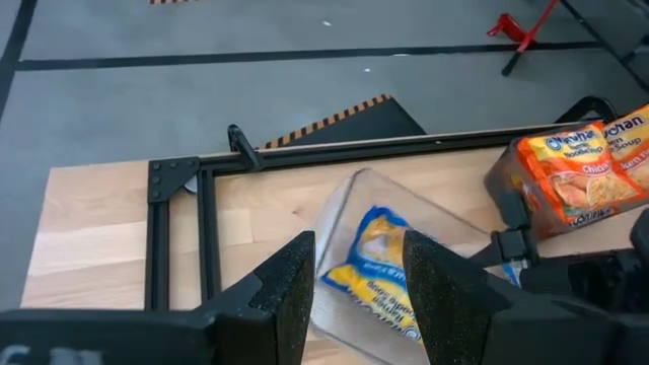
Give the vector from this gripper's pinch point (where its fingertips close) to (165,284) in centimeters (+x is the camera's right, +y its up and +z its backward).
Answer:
(-18.3, -8.6, -23.9)

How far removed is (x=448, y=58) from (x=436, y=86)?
11.75 inches

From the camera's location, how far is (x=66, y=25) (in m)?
1.627

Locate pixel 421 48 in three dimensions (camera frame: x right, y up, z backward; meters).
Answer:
(0.578, 0.850, -2.015)

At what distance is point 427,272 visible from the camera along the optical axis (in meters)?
0.084

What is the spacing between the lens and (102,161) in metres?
1.296

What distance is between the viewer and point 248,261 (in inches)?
15.30

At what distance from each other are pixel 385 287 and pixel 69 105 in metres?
1.639

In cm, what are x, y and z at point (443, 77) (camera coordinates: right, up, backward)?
(67.8, 63.3, -191.0)

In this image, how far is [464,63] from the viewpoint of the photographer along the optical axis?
201.4cm

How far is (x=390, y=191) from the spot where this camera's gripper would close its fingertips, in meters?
0.369

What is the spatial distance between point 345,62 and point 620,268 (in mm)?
1760

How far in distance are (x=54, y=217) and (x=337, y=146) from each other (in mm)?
358

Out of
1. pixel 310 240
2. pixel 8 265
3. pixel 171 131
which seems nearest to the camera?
pixel 310 240

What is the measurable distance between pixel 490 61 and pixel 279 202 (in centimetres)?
213.4

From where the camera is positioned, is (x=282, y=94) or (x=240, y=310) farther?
(x=282, y=94)

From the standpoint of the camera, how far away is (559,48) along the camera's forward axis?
2.290 metres

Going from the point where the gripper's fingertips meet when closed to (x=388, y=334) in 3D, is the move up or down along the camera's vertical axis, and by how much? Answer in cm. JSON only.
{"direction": "down", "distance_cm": 14.9}

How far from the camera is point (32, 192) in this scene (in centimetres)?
119.2

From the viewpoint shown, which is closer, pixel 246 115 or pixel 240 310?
pixel 240 310

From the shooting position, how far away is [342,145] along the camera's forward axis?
48.0cm

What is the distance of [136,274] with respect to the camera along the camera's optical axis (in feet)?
1.175

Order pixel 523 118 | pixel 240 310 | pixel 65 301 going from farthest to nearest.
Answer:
pixel 523 118, pixel 65 301, pixel 240 310

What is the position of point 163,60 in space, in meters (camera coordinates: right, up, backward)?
(-0.813, 0.624, -1.617)

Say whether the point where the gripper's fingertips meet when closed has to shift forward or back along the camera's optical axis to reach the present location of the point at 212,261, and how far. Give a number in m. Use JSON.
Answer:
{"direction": "forward", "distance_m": 0.257}

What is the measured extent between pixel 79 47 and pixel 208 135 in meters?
0.825

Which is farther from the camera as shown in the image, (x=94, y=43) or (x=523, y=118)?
(x=523, y=118)
